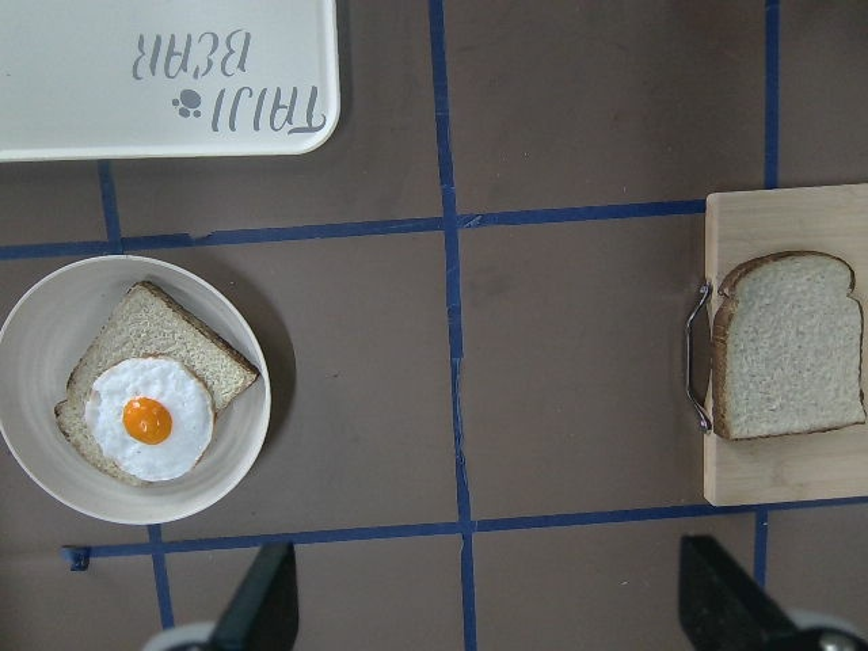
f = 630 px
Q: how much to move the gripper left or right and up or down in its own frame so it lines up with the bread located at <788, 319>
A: It's 239 millimetres right and 30 millimetres up.
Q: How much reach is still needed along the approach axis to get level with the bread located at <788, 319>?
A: Roughly 296 millimetres.
